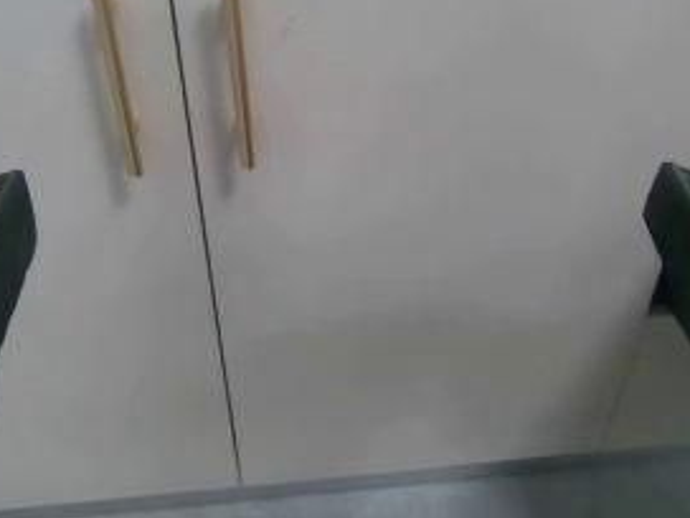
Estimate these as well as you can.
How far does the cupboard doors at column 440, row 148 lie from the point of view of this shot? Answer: 647 mm
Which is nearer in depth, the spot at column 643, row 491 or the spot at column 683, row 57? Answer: the spot at column 683, row 57
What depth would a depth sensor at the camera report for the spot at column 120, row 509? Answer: 1021 mm
